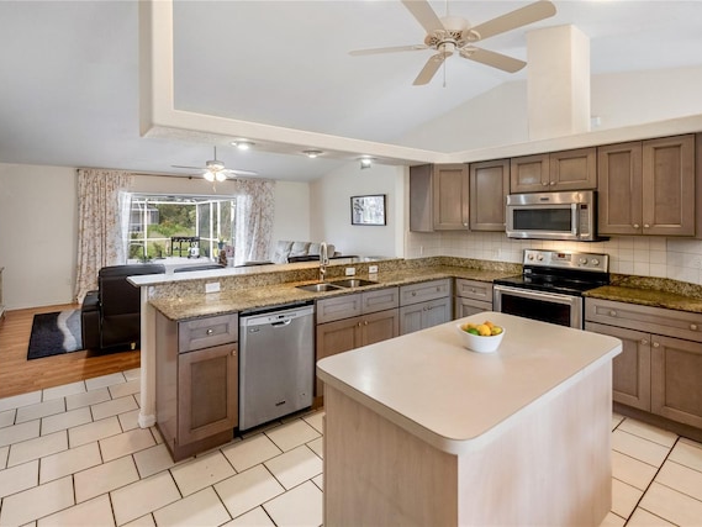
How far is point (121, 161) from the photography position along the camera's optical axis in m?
6.34

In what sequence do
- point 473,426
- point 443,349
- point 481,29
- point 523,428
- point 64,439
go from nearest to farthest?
point 473,426 < point 523,428 < point 443,349 < point 481,29 < point 64,439

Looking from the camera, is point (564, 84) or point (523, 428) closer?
point (523, 428)

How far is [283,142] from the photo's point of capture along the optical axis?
278cm

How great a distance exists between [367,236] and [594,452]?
21.5ft

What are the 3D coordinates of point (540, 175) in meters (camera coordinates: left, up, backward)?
(-1.71, 0.79, -3.57)

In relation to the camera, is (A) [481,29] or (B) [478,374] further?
(A) [481,29]

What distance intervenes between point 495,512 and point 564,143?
3.06m

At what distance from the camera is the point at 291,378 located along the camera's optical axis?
2804 mm

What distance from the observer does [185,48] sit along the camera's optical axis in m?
3.32

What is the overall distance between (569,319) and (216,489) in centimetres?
279

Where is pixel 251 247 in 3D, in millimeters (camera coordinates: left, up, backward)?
(2198, 354, -8595)

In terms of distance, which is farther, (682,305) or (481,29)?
(682,305)

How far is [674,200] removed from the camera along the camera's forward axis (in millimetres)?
2824

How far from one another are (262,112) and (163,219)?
408 cm

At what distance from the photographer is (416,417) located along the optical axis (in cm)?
116

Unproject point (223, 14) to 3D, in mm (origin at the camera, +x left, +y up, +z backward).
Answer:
(957, 1875, -2940)

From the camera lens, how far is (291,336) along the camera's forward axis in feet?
9.09

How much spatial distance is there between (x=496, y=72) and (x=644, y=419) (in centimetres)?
389

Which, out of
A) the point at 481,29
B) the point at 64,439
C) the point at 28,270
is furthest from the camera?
the point at 28,270

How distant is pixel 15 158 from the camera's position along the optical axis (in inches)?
232

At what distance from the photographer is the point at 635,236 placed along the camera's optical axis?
10.5 feet

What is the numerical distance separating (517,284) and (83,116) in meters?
5.02
